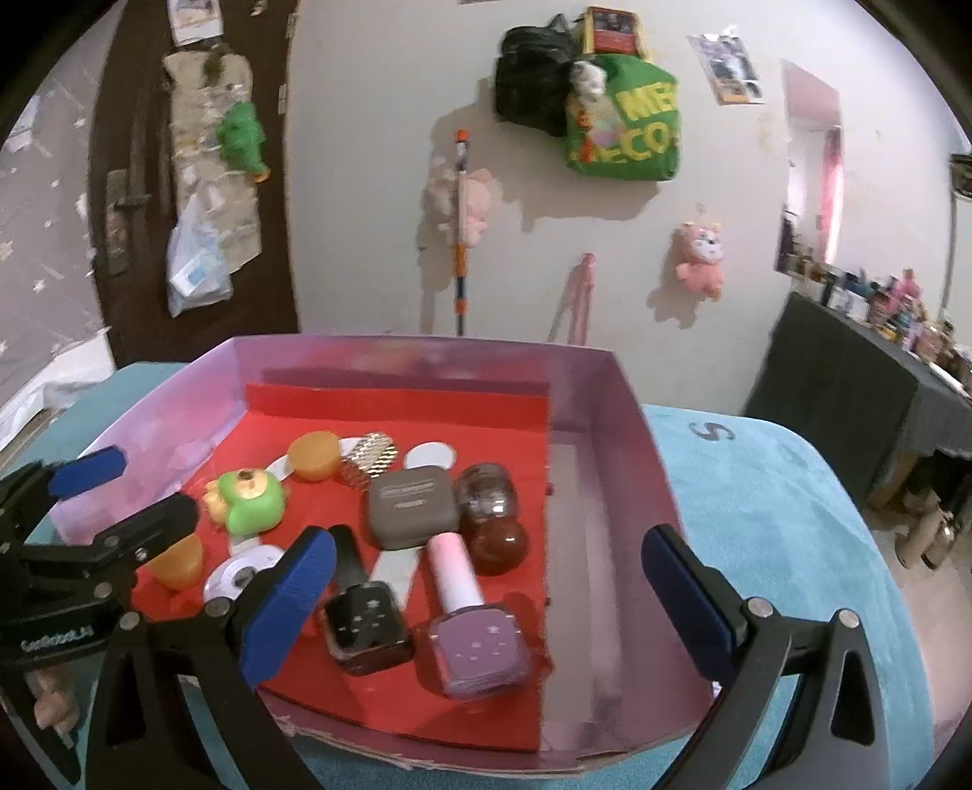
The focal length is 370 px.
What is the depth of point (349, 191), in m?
1.02
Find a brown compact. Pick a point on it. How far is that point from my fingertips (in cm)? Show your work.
Where the fingertips would meet: pixel (489, 524), depth ≈ 12.9 cm
Brown compact: pixel (410, 503), depth ≈ 18.6 cm
Ahead = object depth - fingertip depth = 18.6 - 12.9 = 5.7 cm
Right of the fingertips ≈ -4.0 cm
Down from the fingertips ≈ 0.5 cm
Distance = √(ahead² + right² + down²) = √(5.7² + (-4.0)² + 0.5²) = 7.0 cm
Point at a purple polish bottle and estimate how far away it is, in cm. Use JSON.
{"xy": [477, 640], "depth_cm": 12.3}
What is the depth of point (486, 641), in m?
0.12
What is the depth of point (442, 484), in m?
0.20
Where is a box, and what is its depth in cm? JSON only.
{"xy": [622, 690], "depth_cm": 11.8}
